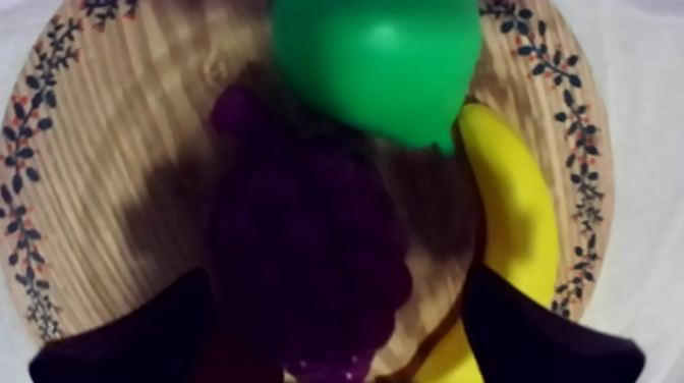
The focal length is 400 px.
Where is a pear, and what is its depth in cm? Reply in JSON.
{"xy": [377, 62], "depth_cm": 9.9}
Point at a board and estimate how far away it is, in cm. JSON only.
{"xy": [112, 153], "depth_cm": 13.5}
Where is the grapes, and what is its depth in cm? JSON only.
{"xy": [304, 244], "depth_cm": 11.5}
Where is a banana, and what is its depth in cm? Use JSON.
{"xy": [515, 214], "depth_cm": 14.4}
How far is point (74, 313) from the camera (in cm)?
14.3
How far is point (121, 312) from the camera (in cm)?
15.1
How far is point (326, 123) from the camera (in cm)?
15.2
